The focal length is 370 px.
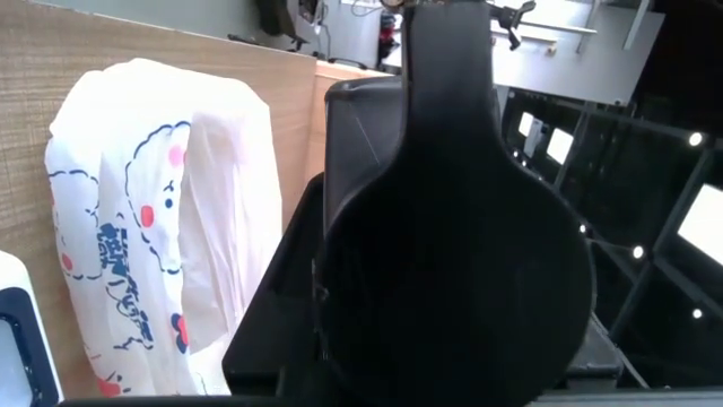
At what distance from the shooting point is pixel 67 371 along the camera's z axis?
298mm

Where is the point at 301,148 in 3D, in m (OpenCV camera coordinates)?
(-0.119, -0.109, 0.751)

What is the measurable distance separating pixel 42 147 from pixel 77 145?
34mm

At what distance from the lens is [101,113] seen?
22.4cm

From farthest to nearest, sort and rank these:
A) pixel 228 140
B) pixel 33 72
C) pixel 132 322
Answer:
pixel 228 140, pixel 132 322, pixel 33 72

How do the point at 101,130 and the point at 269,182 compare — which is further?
the point at 269,182

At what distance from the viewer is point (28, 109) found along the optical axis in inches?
8.61

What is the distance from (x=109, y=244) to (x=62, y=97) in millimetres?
100

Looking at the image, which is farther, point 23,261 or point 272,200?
point 272,200

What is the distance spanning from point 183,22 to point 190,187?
4.245 ft

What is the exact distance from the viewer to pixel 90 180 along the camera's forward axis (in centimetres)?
22.6

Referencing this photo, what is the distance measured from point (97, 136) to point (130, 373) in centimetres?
19.1

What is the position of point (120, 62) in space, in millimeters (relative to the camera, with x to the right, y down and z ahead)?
(-178, -104, 272)

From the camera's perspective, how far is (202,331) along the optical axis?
427 mm

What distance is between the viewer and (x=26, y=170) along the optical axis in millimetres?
226

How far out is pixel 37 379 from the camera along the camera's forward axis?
0.653 ft

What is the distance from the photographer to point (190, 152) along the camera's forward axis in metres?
0.359
